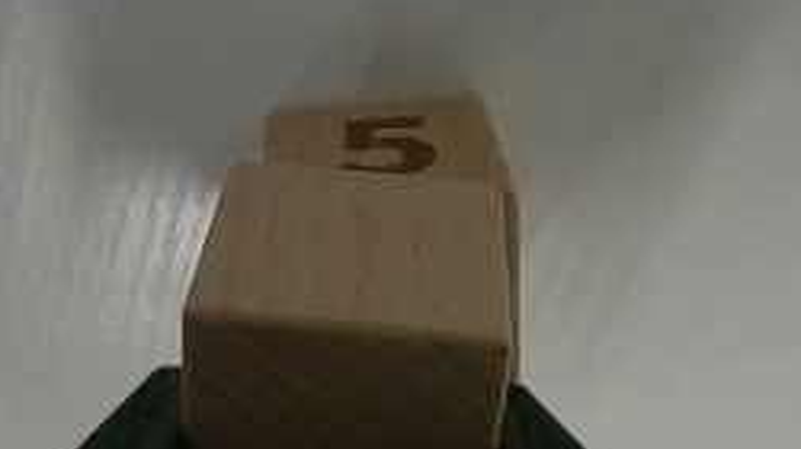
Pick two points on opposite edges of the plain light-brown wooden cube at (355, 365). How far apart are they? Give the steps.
Actual span ≈ 3.1 cm
Opposite edges: (184, 351), (507, 379)
Apparent span = √((507 − 184)² + (379 − 351)²) = 324 px
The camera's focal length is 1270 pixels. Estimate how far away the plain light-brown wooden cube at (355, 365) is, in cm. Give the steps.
Distance = focal length × actual span ÷ apparent span = 1270 × 3.1 ÷ 324 = 12.2 cm
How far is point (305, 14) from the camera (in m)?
0.161
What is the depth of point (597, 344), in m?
0.187
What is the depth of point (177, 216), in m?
0.174
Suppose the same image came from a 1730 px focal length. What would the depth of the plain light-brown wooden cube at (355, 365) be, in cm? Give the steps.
Distance = focal length × actual span ÷ apparent span = 1730 × 3.1 ÷ 324 = 16.6 cm
